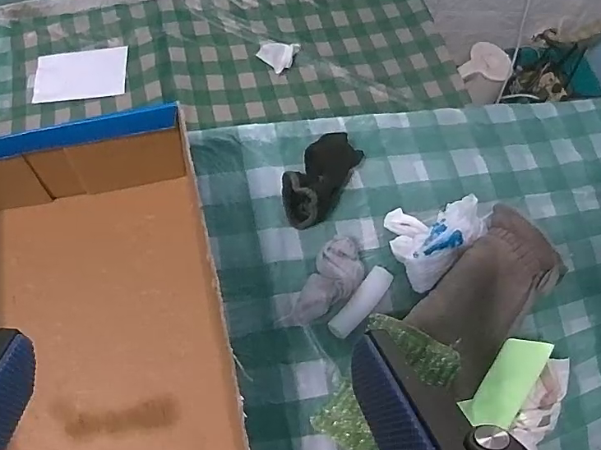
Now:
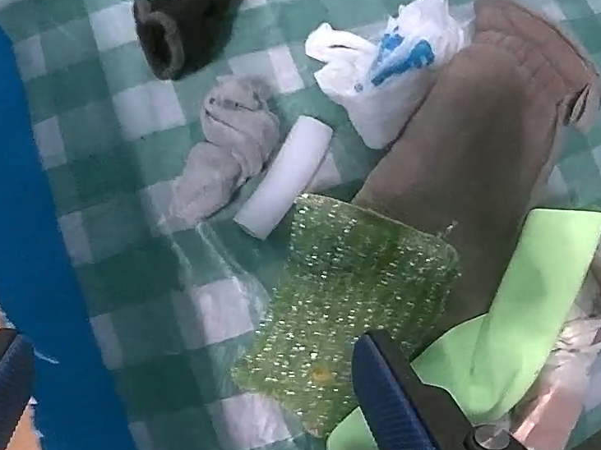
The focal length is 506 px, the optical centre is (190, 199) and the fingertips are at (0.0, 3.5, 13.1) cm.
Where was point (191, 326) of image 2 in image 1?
[289, 387]
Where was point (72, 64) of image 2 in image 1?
[231, 202]
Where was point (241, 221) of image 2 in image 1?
[331, 325]
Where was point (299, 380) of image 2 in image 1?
[354, 426]
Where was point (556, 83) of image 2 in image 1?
[534, 264]
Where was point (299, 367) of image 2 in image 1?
[356, 418]
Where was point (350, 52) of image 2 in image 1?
[412, 229]
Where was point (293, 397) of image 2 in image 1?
[348, 437]
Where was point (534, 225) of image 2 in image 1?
[507, 347]
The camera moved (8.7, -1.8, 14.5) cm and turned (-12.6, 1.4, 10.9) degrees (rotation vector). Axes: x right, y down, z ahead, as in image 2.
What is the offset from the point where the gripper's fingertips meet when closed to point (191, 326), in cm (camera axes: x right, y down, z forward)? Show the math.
Match in image 1: (289, 387)
Lens distortion: too large to triangulate
Depth ≈ 25.3 cm
Right of the camera ≈ 0.0 cm
Down from the camera ≈ 6.5 cm
From the fingertips = (right, down, depth) - fingertips = (0.0, 6.5, 25.3) - (0.0, 3.5, 13.1) = (0.0, 3.0, 12.2) cm
Is that point where the fingertips would close? no
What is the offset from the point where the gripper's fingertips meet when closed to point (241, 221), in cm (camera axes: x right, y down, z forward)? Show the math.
Match in image 1: (331, 325)
Lens distortion: too large to triangulate
Depth ≈ 24.7 cm
Right of the camera = (x - centre x) × depth / focal length = (241 - 190) × 24.7 / 506 = 2.5 cm
Down from the camera = (y - centre y) × depth / focal length = (221 - 199) × 24.7 / 506 = 1.1 cm
From the fingertips = (right, down, depth) - fingertips = (2.5, 1.1, 24.7) - (0.0, 3.5, 13.1) = (2.5, -2.4, 11.6) cm
Is that point where the fingertips would close? no
